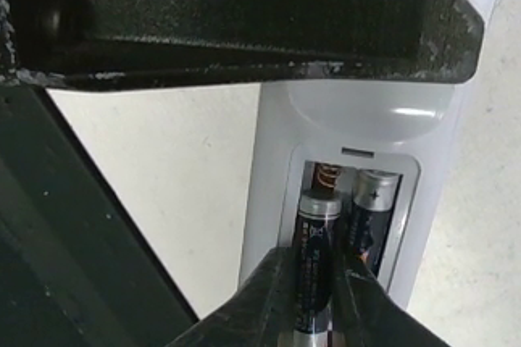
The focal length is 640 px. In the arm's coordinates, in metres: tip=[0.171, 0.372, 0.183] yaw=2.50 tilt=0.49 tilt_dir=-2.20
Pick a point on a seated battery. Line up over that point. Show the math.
Seated battery: at (371, 218)
Where the gripper would land: (311, 260)
Error right in the image ≈ 0.013 m
Error up in the image ≈ 0.012 m
Image right, in the arm's axes = (cos(yaw), sin(yaw)) = (cos(2.50), sin(2.50)) = (-0.801, 0.598)
Image up, in the arm's axes = (-sin(yaw), cos(yaw)) = (-0.598, -0.801)
Move = error right × image right + error up × image up = 0.013 × (-0.801, 0.598) + 0.012 × (-0.598, -0.801) = (-0.018, -0.002) m
Target = tip + move = (0.171, 0.372) + (-0.018, -0.002) = (0.153, 0.370) m
Length of the move = √((-0.018)² + (-0.002)²) = 0.018 m
Lined up before moving (within 0.02 m)? 0.018 < 0.02, so yes
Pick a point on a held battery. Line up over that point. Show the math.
Held battery: at (315, 228)
Where the gripper would land: (311, 260)
Error right in the image ≈ 0.001 m
Error up in the image ≈ 0.011 m
Image right, in the arm's axes = (cos(yaw), sin(yaw)) = (cos(2.50), sin(2.50)) = (-0.801, 0.598)
Image up, in the arm's axes = (-sin(yaw), cos(yaw)) = (-0.598, -0.801)
Move = error right × image right + error up × image up = 0.001 × (-0.801, 0.598) + 0.011 × (-0.598, -0.801) = (-0.007, -0.008) m
Target = tip + move = (0.171, 0.372) + (-0.007, -0.008) = (0.164, 0.364) m
Length of the move = √((-0.007)² + (-0.008)²) = 0.011 m
Lined up before moving (within 0.02 m)? 0.011 < 0.02, so yes
